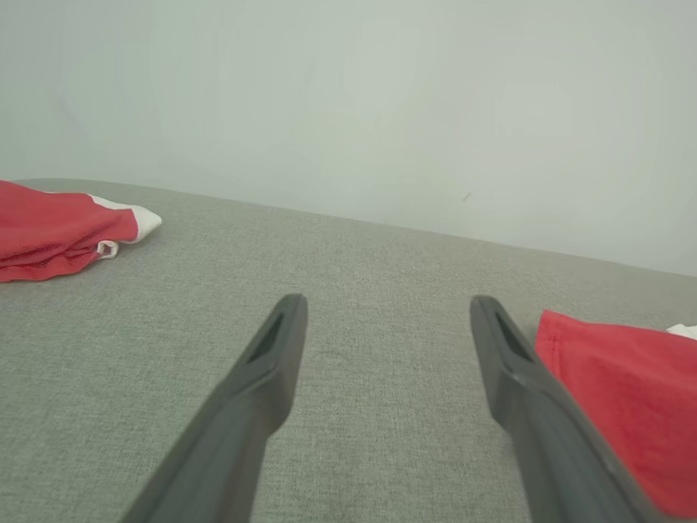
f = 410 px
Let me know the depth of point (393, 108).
59.6 centimeters.
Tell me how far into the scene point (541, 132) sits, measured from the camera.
61.2 centimeters.
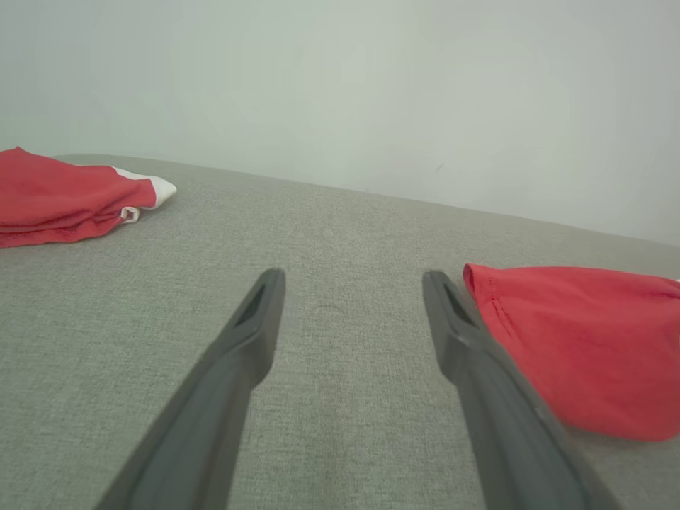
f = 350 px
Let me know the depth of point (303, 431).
17.6 centimeters.
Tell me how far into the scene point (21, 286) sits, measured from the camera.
22.0 centimeters.
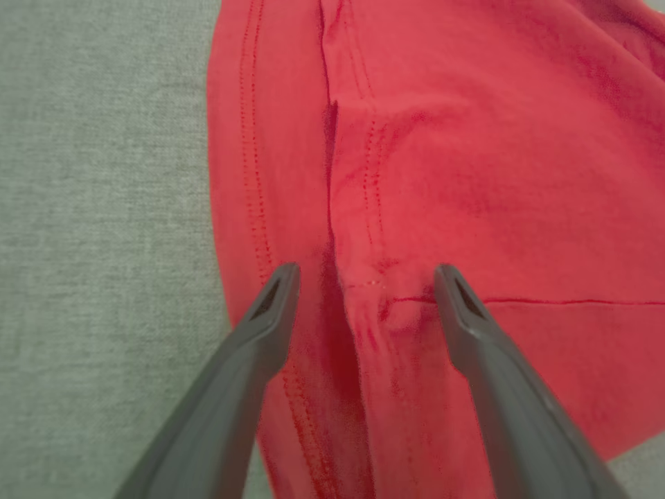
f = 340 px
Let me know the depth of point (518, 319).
12.2 centimeters.
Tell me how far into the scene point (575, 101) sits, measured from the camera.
15.6 centimeters.
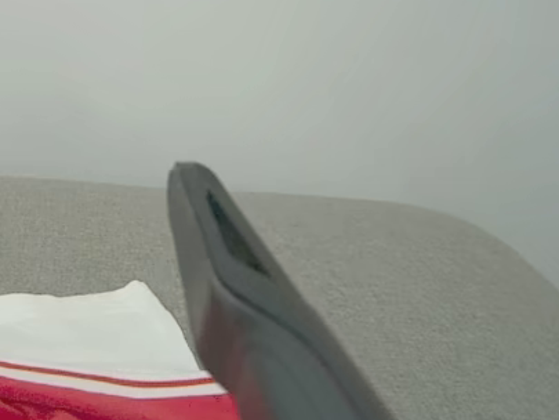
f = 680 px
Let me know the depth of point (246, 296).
8.7 centimeters.
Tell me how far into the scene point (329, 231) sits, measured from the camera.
52.2 centimeters.
